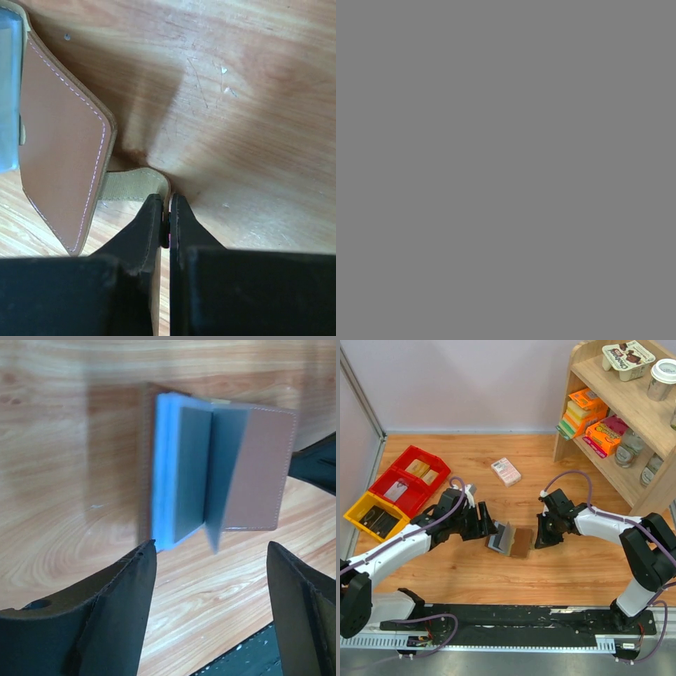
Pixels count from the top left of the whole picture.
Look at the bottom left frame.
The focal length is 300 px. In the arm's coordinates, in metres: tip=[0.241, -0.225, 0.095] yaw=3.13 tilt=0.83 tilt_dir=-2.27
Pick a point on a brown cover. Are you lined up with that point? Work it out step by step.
Brown cover: at (265, 469)
Going straight down, the gripper lands at: (168, 521)
Error right in the picture ≈ 0.098 m
Error up in the picture ≈ 0.022 m
Picture right, in the arm's axes = (cos(yaw), sin(yaw)) = (cos(3.13), sin(3.13)) = (-1.000, 0.012)
Picture up, in the arm's axes = (-sin(yaw), cos(yaw)) = (-0.012, -1.000)
Move = error right * picture right + error up * picture up = 0.098 * (-1.000, 0.012) + 0.022 * (-0.012, -1.000) = (-0.098, -0.021) m
Target = tip + move = (0.241, -0.225) + (-0.098, -0.021) = (0.143, -0.246) m
Length of the move = sqrt((-0.098)^2 + (-0.021)^2) = 0.100 m
Lined up (within 0.02 m)? 0.100 >= 0.02, so no
